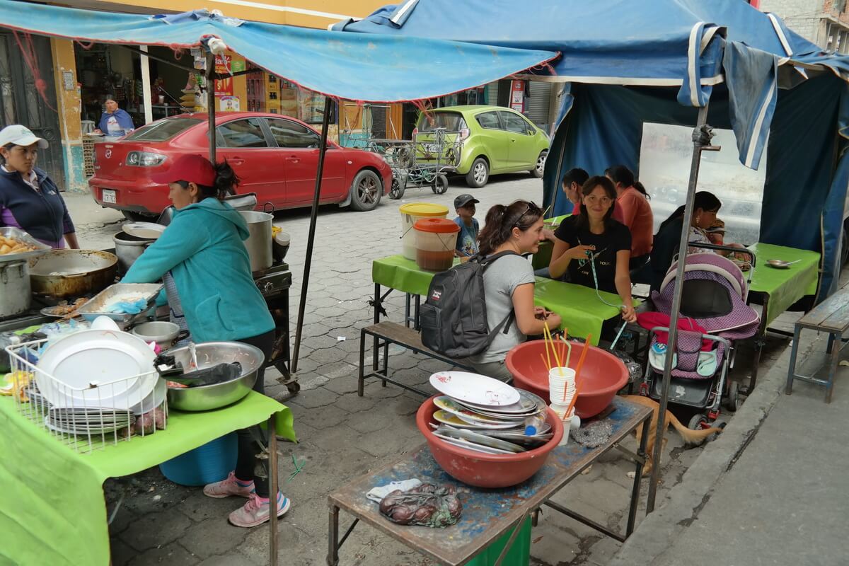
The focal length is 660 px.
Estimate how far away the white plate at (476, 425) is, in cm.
228.3
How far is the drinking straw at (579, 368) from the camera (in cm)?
276.4
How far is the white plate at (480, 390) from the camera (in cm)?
248.0
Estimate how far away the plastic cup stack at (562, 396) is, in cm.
258.0
